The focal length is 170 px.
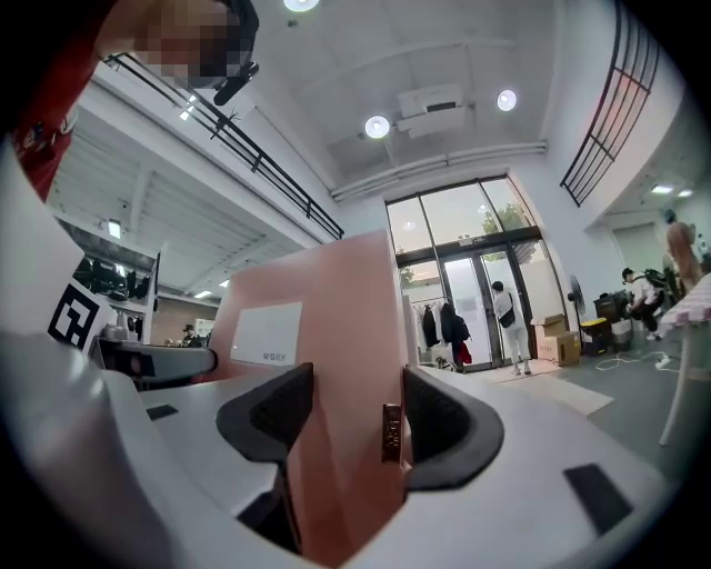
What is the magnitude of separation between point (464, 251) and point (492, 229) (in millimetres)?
914

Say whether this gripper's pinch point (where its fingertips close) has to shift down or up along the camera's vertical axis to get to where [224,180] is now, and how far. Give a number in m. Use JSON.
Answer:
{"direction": "up", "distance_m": 1.130}

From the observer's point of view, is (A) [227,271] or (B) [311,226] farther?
(A) [227,271]

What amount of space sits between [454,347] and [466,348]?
190 millimetres

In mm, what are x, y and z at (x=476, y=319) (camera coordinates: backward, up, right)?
(-2859, -714, 2278)

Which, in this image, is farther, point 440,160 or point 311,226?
point 440,160

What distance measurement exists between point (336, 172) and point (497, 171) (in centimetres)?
439.6

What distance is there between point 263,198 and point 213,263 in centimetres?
245.4

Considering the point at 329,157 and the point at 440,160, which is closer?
the point at 440,160

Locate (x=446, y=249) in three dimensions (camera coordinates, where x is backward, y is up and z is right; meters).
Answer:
(-3.376, 0.726, 1.882)

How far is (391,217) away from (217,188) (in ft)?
12.421

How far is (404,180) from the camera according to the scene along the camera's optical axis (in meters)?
3.859

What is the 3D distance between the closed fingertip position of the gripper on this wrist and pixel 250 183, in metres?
2.224

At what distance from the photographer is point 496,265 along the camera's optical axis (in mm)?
2913

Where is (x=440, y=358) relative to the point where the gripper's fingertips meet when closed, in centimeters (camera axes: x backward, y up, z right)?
(-248.8, -125.0, 140.8)

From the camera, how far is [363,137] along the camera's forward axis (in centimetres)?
347.8

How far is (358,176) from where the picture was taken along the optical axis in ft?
14.615

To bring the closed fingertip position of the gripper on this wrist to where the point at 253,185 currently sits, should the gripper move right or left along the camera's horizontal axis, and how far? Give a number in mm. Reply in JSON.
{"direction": "left", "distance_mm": 1203}

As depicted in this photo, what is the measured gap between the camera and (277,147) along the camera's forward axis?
8.195ft

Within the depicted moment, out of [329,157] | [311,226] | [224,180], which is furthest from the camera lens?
[329,157]

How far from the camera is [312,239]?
269.0cm

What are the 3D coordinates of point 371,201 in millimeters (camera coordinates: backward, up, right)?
(-4260, 2189, 334)

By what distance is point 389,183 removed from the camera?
3847mm

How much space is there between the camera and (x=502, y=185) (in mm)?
3191

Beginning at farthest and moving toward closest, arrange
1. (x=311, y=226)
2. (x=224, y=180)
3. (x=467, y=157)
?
(x=467, y=157) > (x=311, y=226) > (x=224, y=180)

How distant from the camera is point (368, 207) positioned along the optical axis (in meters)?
4.250

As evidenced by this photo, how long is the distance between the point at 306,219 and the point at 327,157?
8.945ft
